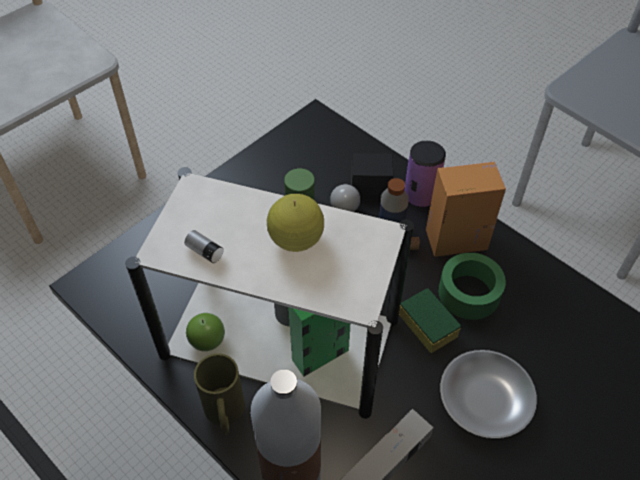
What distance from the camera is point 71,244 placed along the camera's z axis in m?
2.208

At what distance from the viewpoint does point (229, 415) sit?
1125 millimetres

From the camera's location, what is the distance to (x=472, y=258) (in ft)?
4.211

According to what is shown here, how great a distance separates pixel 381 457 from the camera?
3.535 feet

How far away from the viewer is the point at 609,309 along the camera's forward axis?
4.189 ft

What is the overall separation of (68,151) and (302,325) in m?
1.658

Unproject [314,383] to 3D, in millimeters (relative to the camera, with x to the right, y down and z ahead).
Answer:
(-9, 232, 1183)

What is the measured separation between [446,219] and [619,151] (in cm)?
144.3

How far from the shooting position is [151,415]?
6.159 feet

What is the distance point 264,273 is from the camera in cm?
100.0

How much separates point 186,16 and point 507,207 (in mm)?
1482

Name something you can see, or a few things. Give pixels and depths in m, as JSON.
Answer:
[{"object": "bowl", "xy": [488, 394], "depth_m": 1.175}, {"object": "can", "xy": [423, 171], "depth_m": 1.334}]

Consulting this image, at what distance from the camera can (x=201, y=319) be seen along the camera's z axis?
1187 millimetres

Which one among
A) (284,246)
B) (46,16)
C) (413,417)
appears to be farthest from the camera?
(46,16)

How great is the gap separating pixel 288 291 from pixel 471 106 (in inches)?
70.00

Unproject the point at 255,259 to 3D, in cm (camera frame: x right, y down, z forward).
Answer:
(-8.9, 2.7, 101.4)

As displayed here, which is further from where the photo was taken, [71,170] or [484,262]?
[71,170]

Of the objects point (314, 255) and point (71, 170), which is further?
point (71, 170)
